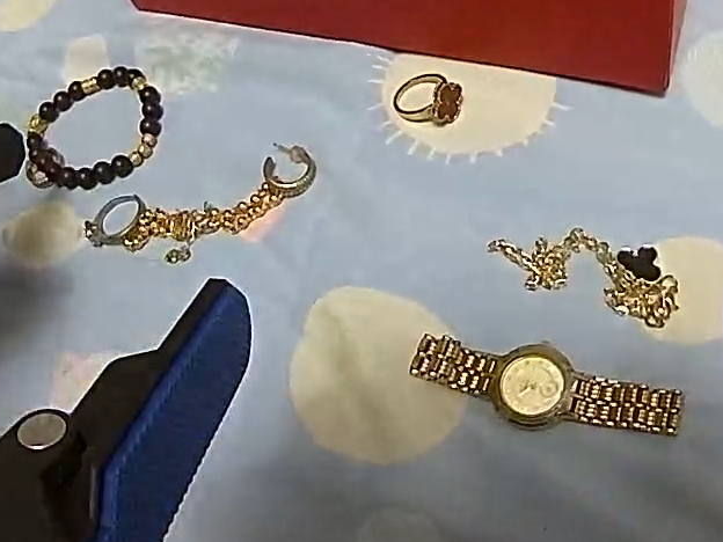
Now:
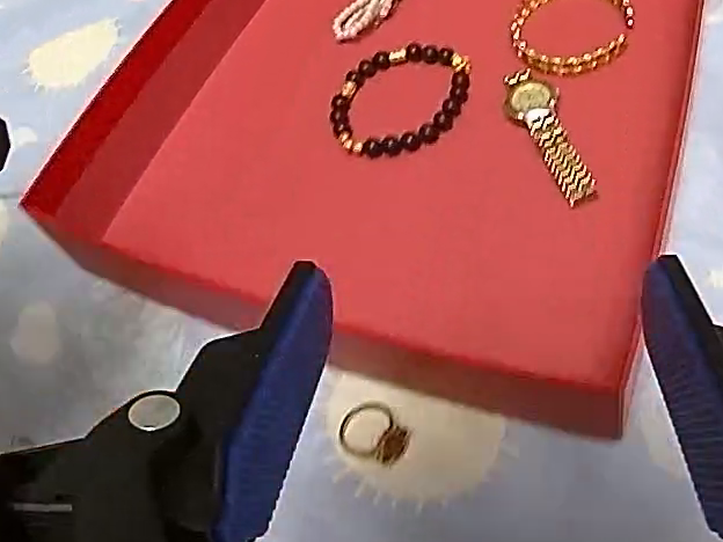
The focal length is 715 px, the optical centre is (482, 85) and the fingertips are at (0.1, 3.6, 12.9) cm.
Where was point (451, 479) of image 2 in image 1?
[504, 133]
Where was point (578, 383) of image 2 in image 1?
out of view
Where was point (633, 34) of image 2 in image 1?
out of view
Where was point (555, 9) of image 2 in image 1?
out of view
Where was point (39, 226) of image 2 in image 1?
out of view
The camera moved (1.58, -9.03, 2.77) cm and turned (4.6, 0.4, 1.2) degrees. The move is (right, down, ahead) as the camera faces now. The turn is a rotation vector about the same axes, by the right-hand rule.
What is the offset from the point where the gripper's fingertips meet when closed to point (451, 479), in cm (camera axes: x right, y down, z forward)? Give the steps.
Same point in image 1: (504, 133)
Lens distortion: too large to triangulate
Depth by eye ≈ 20.0 cm
Right of the camera ≈ -1.0 cm
Down from the camera ≈ 12.4 cm
From the fingertips = (right, down, depth) − fingertips = (-1.0, 12.4, 20.0) − (0.1, 3.6, 12.9) = (-1.1, 8.8, 7.1) cm
Between the fingers? no
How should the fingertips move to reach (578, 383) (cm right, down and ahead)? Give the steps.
Same point in image 1: out of view, so can't triangulate
Depth by eye ≈ 16.8 cm
Right of the camera ≈ 2.4 cm
Down from the camera ≈ 7.5 cm
From the fingertips = (right, down, depth) − fingertips = (2.4, 7.5, 16.8) − (0.1, 3.6, 12.9) = (2.3, 3.9, 3.9) cm
Between the fingers? no
